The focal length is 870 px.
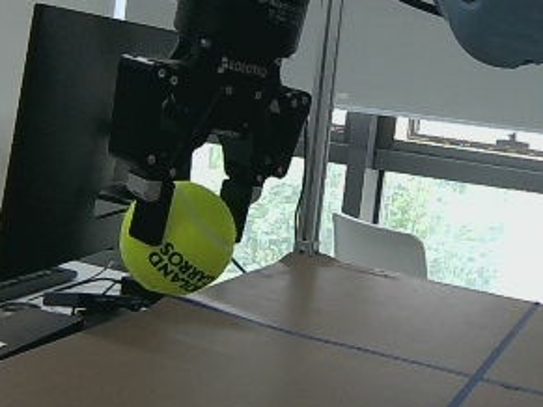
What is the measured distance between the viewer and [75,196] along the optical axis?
113.1 centimetres

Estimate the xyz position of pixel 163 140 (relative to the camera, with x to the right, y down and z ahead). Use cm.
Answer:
(-5.9, -3.5, 48.3)

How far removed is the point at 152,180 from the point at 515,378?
604mm

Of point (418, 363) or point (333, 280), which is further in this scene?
point (333, 280)

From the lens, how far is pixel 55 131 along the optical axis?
3.461 ft

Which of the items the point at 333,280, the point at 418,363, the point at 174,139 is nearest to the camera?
the point at 174,139

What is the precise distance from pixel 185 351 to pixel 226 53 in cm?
51.4

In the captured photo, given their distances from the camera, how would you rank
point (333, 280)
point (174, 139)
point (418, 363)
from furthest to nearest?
point (333, 280) → point (418, 363) → point (174, 139)

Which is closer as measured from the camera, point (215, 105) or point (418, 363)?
point (215, 105)

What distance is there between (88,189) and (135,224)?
676 mm

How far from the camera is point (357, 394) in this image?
34.01 inches

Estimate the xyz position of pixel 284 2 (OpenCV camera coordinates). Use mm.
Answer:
(7, -114, 487)

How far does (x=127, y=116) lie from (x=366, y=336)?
25.12 inches

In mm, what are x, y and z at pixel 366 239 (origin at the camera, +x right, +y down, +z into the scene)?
(235, 90, 2139)

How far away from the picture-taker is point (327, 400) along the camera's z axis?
0.841m

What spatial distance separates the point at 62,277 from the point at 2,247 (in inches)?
17.54

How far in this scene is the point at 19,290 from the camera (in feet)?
4.481

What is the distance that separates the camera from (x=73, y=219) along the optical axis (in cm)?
113.7

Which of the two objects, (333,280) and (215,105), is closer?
(215,105)

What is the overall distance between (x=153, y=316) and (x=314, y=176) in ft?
1.589

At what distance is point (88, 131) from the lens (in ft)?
3.700

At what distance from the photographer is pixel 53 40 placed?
1013 millimetres

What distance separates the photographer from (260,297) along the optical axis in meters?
1.168
